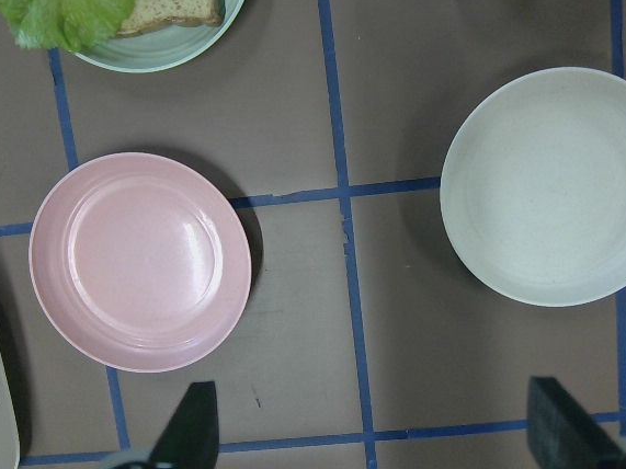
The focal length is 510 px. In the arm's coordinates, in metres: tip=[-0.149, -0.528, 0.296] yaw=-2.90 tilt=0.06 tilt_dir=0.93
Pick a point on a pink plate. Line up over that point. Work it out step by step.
Pink plate: at (140, 258)
Spot straight below the gripper: (359, 221)
Offset right in the picture ≈ -0.205 m
Offset up in the picture ≈ -0.033 m
Picture right, in the arm's axes = (cos(yaw), sin(yaw)) = (cos(-2.90), sin(-2.90)) = (-0.971, -0.239)
Picture up, in the arm's axes = (-sin(yaw), cos(yaw)) = (0.239, -0.971)
Move = offset right × picture right + offset up × picture up = -0.205 × (-0.971, -0.239) + (-0.033) × (0.239, -0.971) = (0.191, 0.081) m
Goal = tip + move = (-0.149, -0.528) + (0.191, 0.081) = (0.042, -0.447) m
Length of the move = √(0.191² + 0.081²) = 0.207 m
Already lined up (within 0.02 m)? 0.207 ≥ 0.02, so no
